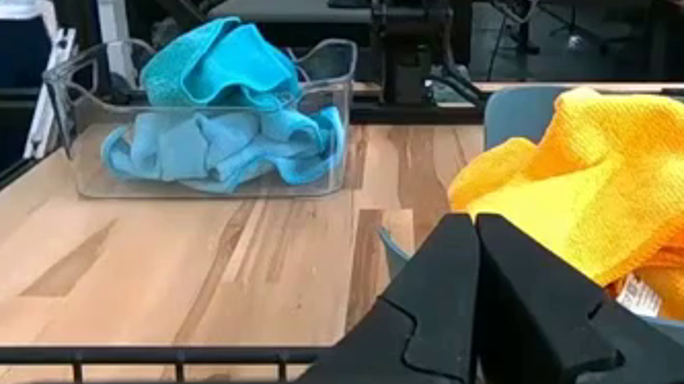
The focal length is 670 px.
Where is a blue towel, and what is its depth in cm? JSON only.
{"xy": [220, 68], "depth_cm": 56.2}
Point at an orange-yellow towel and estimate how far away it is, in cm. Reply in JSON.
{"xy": [643, 192], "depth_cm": 29.5}
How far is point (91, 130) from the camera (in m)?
0.60
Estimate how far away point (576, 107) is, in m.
0.33
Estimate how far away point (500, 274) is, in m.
0.08
